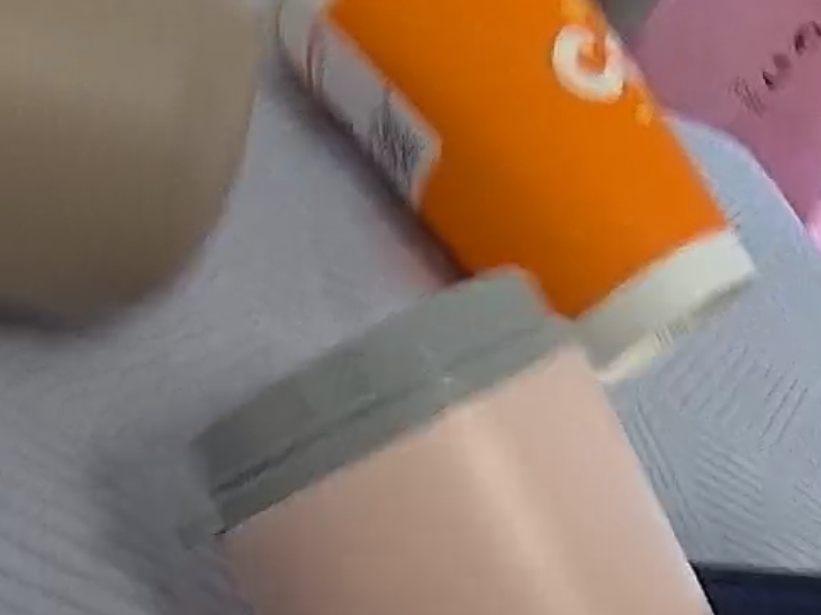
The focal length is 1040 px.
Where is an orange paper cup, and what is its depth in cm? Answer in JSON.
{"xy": [431, 14], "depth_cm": 23.7}
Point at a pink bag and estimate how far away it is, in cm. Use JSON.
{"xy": [769, 39], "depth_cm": 92.3}
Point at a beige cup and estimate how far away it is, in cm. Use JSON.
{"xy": [453, 546], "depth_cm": 12.6}
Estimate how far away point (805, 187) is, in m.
0.895
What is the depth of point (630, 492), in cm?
14.2
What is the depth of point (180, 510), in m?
0.183
